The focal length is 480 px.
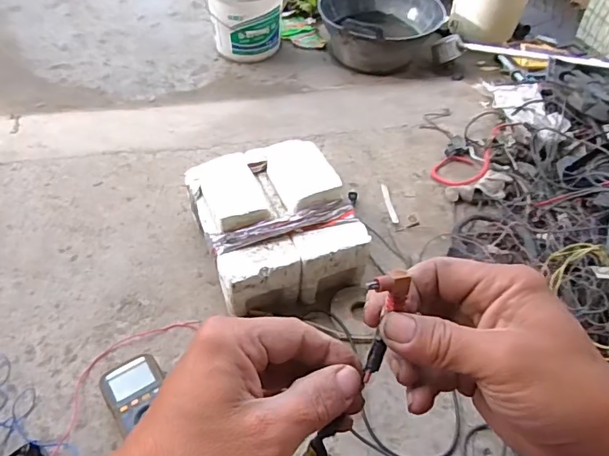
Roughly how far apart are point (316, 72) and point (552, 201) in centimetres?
77.7

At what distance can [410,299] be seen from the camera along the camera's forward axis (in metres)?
0.27

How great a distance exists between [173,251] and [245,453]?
772 millimetres

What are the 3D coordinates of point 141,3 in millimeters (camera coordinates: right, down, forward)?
(-586, -802, 1676)

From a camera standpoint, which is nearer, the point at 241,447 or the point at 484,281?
the point at 241,447

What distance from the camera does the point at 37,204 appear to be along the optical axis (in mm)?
980

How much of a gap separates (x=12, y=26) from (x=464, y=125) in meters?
1.47

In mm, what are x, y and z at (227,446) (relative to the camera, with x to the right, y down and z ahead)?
(-33, 93, 202)

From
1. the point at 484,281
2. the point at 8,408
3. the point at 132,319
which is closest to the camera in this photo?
the point at 484,281

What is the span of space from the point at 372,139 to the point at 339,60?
1.470 feet

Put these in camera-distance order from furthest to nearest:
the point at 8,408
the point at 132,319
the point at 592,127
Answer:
the point at 592,127 → the point at 132,319 → the point at 8,408

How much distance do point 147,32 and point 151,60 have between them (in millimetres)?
161

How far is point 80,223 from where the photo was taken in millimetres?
959

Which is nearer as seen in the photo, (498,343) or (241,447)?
(241,447)

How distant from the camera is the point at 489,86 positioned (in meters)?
1.30

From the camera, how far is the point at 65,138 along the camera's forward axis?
1.15 metres

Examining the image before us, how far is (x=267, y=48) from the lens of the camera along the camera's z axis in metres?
1.45

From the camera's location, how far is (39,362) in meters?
0.75

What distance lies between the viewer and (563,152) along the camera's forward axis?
1.10m

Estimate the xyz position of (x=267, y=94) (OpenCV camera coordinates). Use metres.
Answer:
(-0.110, -0.380, 1.364)

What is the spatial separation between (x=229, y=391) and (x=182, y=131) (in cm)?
105.0

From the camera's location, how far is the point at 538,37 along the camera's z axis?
1.54 metres

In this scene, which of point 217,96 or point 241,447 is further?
point 217,96
